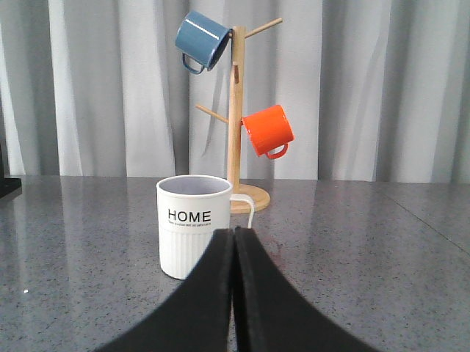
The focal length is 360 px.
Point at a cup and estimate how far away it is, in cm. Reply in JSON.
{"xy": [201, 38], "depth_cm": 54.8}
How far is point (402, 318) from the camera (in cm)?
33.6
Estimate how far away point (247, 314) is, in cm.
7.0
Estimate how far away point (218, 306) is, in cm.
7.8
